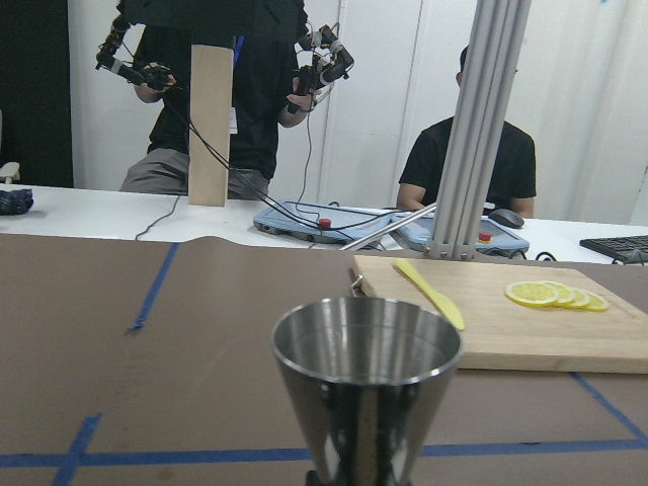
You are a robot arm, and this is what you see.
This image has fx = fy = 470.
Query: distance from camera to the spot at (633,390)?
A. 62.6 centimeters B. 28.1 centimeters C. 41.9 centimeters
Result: C
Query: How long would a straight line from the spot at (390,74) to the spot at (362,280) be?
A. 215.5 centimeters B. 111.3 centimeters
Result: A
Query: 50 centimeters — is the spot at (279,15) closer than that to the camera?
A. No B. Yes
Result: A
